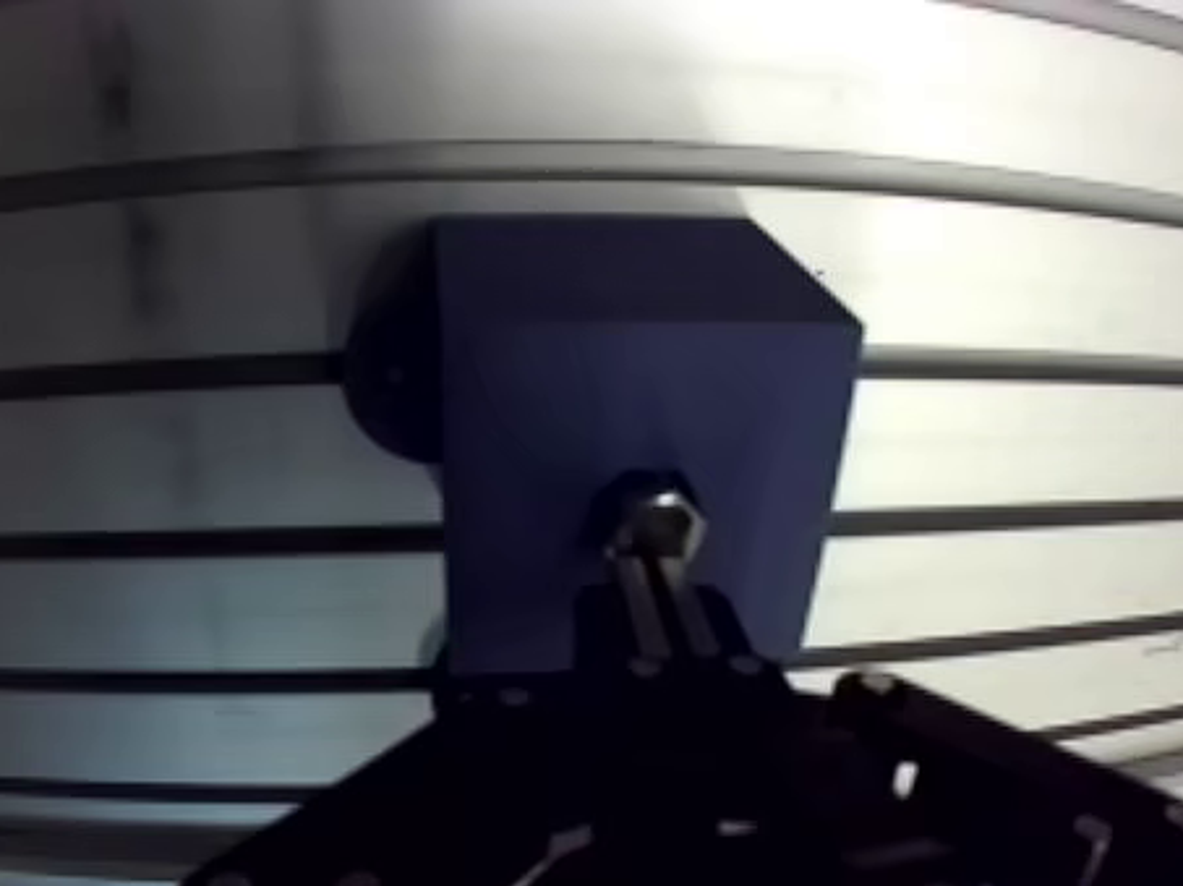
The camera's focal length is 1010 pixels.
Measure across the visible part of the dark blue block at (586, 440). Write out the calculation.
Physical size ≈ 7.3 cm
Edge pixels: (446, 447), (845, 429)
Apparent size = √((845 - 446)² + (447 - 429)²) = 399 px
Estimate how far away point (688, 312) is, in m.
0.17
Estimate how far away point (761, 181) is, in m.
0.22
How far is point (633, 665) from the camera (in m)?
0.14
